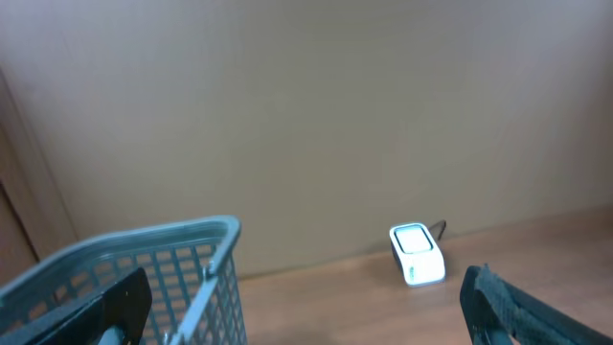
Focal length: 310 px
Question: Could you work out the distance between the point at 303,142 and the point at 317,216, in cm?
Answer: 19.4 cm

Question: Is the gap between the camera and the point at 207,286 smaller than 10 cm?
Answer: no

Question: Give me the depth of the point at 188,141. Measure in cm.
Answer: 73.0 cm

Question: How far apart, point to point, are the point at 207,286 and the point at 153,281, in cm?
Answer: 25.5 cm

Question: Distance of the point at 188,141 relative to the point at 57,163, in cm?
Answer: 31.0 cm

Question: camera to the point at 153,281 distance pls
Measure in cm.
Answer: 51.6 cm

